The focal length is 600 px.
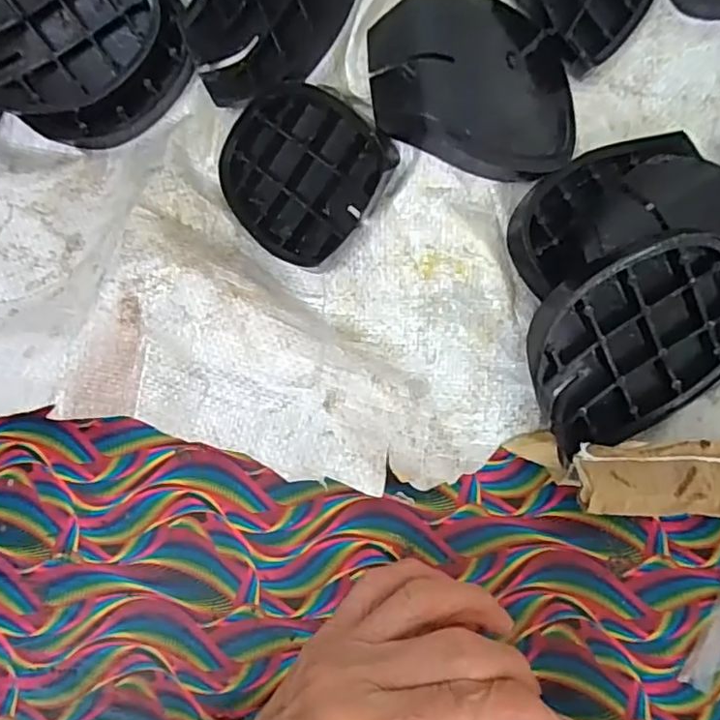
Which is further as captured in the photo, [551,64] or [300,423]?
[551,64]

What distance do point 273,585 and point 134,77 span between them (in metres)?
0.317

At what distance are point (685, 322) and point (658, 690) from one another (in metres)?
0.184

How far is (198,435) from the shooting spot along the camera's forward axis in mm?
321

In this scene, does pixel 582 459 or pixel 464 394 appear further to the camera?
pixel 464 394

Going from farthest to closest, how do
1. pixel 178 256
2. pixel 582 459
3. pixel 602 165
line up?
pixel 602 165 → pixel 178 256 → pixel 582 459

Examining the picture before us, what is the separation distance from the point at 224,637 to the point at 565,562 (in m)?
0.181

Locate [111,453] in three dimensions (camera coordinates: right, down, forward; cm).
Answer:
(-13.9, 5.2, 32.4)

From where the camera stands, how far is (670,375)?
0.317 metres

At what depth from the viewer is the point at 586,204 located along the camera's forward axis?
34.2cm

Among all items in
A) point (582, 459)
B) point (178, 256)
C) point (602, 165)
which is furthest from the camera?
point (602, 165)

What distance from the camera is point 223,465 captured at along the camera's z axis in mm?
321

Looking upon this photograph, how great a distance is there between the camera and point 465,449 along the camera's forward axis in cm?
32.6

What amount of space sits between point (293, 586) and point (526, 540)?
12.6 centimetres

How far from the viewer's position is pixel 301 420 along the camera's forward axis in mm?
312

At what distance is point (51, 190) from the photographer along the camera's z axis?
1.190ft

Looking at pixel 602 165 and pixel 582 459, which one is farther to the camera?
pixel 602 165

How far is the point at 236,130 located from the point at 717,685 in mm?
397

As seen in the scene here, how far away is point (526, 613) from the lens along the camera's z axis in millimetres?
303

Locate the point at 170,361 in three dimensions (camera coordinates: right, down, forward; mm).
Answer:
(-105, 1, 325)

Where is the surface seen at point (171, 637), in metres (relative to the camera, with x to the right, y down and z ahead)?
(-0.096, 0.141, 0.290)

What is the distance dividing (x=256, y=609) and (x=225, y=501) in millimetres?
58

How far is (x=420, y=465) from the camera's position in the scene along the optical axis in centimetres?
31.3
